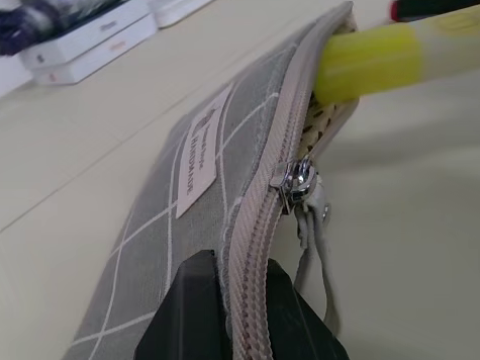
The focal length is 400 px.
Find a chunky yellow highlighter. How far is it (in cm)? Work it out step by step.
Pixel: (385, 58)
Opposite edges: (407, 23), (420, 81)
Apparent span = sqrt((420 - 407)**2 + (81 - 23)**2) = 59 px
True span ~ 2.1 cm
Depth = focal length * true span / apparent span = 400 * 2.1 / 59 = 14.2 cm
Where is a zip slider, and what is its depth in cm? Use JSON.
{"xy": [293, 177], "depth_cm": 8.4}
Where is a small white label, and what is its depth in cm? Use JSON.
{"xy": [197, 176], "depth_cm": 13.8}
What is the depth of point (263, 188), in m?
0.085
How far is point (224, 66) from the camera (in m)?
0.370
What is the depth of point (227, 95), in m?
0.149
